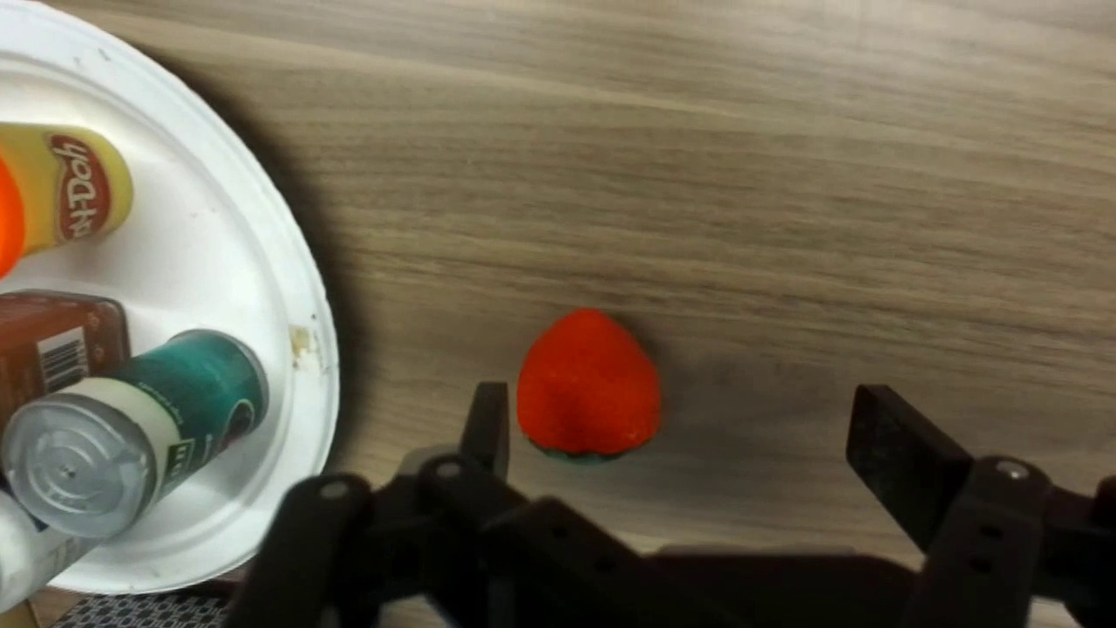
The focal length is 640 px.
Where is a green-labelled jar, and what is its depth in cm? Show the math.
Location: (201, 391)
Edges: (109, 376), (169, 493)
Apparent size = sqrt((169 - 109)^2 + (493 - 376)^2) = 131 px
Actual size ≈ 4.0 cm
Distance from the camera = focal length * actual size / apparent size = 640 * 4.0 / 131 = 19.5 cm
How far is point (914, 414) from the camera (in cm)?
13.6
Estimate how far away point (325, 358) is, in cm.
21.6
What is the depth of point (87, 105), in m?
0.212
